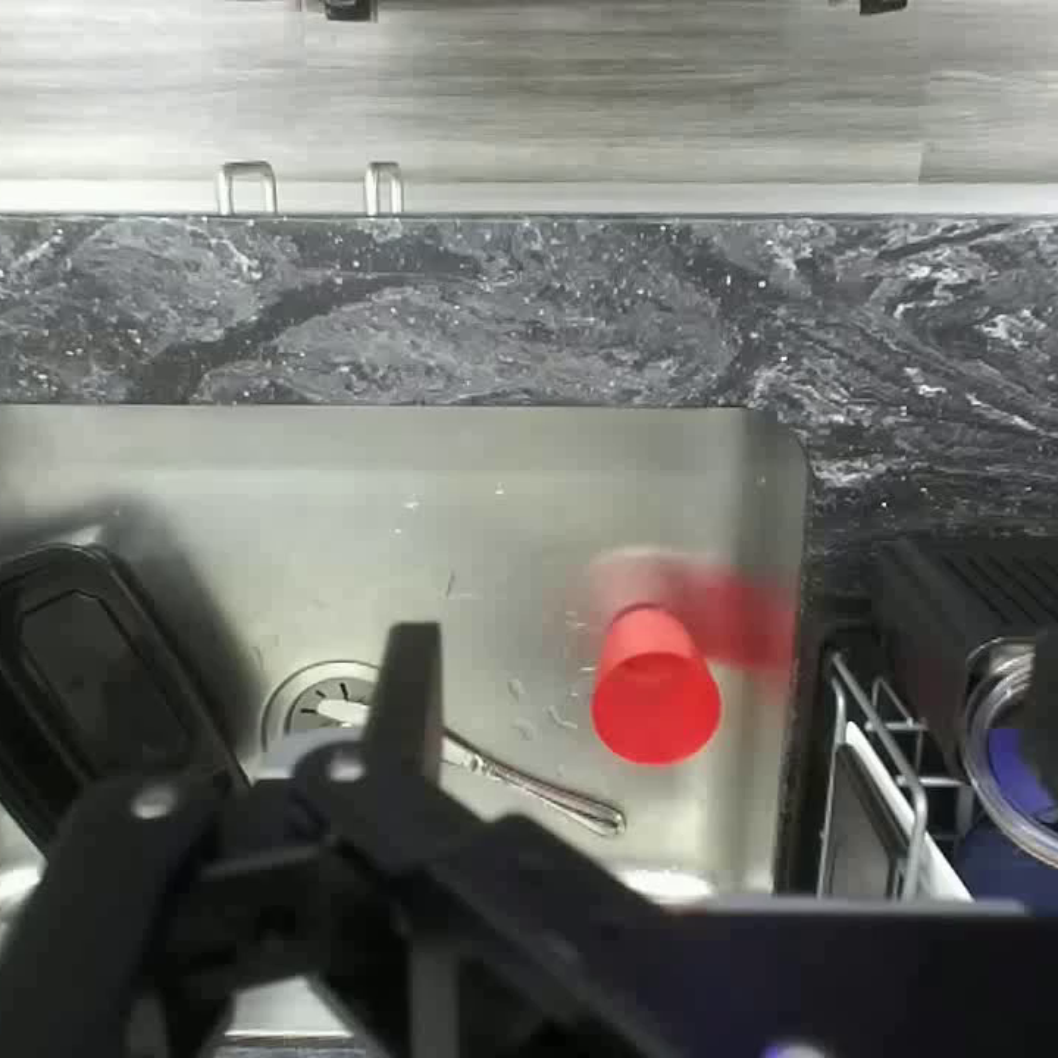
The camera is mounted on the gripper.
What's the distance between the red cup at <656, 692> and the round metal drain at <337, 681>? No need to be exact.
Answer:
23 cm
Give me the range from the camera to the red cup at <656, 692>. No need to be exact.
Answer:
63 cm
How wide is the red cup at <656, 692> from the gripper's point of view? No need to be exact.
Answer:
7 cm
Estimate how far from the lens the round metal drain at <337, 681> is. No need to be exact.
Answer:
73 cm
